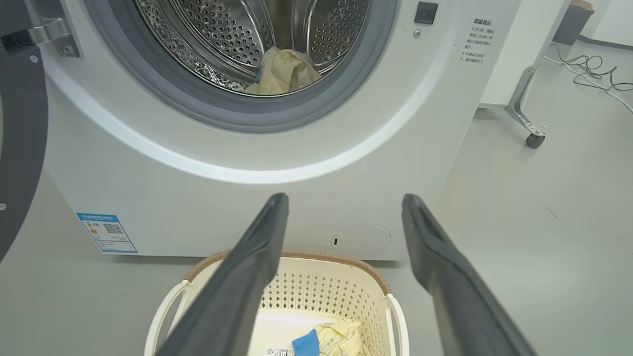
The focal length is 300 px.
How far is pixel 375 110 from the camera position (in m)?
0.392

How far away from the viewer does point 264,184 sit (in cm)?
45.5

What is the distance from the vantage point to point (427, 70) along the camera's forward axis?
347 mm

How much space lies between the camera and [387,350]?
0.385 m

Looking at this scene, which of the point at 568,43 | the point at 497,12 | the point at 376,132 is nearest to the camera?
the point at 497,12

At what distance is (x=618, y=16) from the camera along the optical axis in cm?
217.9

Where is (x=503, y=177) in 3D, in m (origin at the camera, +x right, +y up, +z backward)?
(0.583, -0.001, -0.880)

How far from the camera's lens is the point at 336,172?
0.441 metres

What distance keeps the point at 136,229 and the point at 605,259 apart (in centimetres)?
101.6

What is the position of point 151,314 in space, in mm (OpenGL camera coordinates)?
(-271, -225, -527)

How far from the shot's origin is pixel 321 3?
0.618 meters

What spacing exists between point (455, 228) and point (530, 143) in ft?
1.978

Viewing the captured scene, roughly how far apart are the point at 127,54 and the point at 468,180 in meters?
0.856

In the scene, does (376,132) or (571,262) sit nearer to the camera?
(376,132)

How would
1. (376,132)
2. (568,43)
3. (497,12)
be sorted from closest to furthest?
(497,12) → (376,132) → (568,43)

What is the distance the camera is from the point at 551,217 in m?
0.763

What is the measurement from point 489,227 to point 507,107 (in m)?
0.674

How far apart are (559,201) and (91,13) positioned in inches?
43.23

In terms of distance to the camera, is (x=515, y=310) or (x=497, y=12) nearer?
(x=497, y=12)

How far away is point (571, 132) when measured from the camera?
1.135 meters

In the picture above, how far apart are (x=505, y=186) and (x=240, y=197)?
0.777 meters

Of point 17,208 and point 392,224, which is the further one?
point 392,224

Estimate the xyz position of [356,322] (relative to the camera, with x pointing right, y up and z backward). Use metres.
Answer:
(0.063, -0.224, -0.473)
